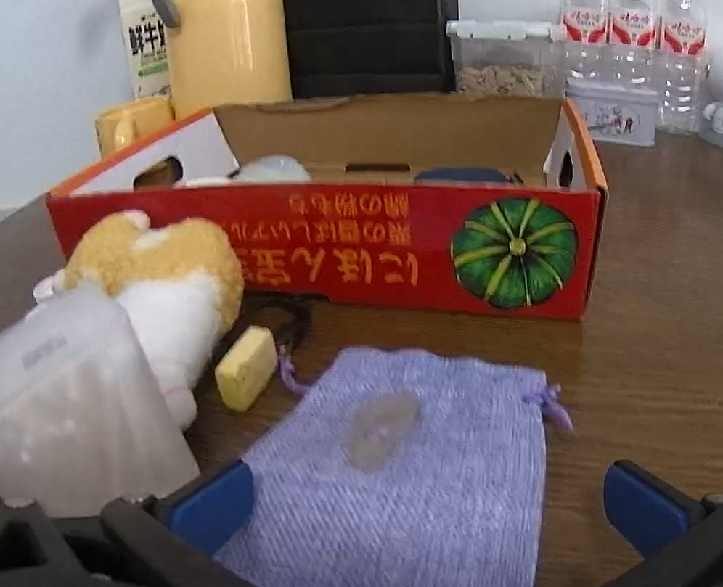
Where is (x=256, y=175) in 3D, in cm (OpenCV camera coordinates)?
(-5.9, -6.5, 29.3)

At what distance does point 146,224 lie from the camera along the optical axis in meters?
0.28

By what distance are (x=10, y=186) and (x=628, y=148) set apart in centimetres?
130.4

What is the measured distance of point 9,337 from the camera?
14.4 cm

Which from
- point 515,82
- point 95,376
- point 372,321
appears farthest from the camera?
point 515,82

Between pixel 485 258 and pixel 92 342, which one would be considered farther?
pixel 485 258

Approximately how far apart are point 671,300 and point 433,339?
5.49 inches

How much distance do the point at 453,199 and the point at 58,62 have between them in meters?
1.02

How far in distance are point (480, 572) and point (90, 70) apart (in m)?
1.06

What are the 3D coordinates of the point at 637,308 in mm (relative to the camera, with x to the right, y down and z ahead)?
(147, 6, 262)

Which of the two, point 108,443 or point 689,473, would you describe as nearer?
point 108,443

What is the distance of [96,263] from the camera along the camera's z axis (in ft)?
0.82

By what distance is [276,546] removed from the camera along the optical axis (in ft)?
0.46

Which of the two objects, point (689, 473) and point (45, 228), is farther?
point (45, 228)

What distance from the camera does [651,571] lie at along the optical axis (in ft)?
0.19

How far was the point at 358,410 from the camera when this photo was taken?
0.20m

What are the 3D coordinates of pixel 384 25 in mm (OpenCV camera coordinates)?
(19, -317, 583)

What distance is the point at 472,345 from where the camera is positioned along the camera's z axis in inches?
9.84

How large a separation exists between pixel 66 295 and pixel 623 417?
213 millimetres

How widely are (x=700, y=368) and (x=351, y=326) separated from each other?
0.567ft

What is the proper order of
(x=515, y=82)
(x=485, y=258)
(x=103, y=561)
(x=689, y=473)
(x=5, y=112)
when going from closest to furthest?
(x=103, y=561), (x=689, y=473), (x=485, y=258), (x=515, y=82), (x=5, y=112)

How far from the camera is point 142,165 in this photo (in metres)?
0.39

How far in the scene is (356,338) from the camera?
0.861 ft
